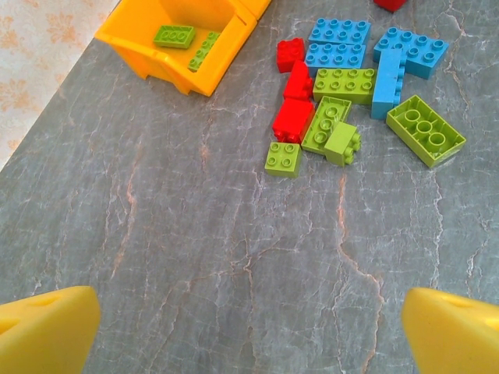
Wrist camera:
Seen from the wrist camera, if a straight sideways move brings the gripper against the lime green brick located at column 352, row 85, which side of the lime green brick located at column 352, row 85, left or right, gets touched?

left

If you counted objects on each side of the photo's vertical midline, which side's count, right or left, would leave out the lime green brick located at column 352, row 85?

left

Looking through the wrist camera, on which side of the gripper would you not find the red lego brick located at column 290, row 50: left or right?

left

